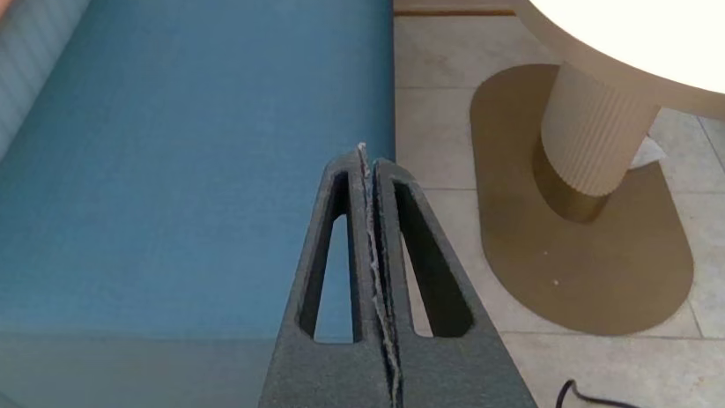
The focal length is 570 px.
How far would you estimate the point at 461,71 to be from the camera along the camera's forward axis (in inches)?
61.77

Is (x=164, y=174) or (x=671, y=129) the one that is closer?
(x=164, y=174)

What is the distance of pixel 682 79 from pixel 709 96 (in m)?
0.018

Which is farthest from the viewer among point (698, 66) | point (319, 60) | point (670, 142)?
point (670, 142)

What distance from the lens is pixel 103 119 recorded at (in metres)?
0.769

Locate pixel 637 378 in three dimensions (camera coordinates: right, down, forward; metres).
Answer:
(0.494, 0.315, 1.093)

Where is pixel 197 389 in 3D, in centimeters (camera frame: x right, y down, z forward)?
(-20.6, 23.2, 71.1)

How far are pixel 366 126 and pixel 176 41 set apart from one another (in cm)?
35.3

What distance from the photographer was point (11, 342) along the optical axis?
60.4cm

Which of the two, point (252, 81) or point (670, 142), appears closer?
point (252, 81)

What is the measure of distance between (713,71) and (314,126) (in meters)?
0.465

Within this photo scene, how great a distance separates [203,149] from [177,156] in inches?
1.36

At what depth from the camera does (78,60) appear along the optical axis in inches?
33.67

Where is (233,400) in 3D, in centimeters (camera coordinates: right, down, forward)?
(-17.0, 25.7, 74.8)

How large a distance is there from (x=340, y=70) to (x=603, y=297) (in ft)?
2.359

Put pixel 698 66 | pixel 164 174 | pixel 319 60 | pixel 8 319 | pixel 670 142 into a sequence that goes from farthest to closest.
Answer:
pixel 670 142 > pixel 319 60 > pixel 164 174 > pixel 8 319 > pixel 698 66

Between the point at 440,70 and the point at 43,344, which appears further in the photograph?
the point at 440,70

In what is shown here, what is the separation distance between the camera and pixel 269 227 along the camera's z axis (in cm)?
65.1

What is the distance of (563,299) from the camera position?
116.9 centimetres

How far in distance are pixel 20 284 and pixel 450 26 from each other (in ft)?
4.549

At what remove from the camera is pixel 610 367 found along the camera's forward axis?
43.49 inches

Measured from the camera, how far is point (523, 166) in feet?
4.479

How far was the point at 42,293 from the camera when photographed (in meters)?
0.604
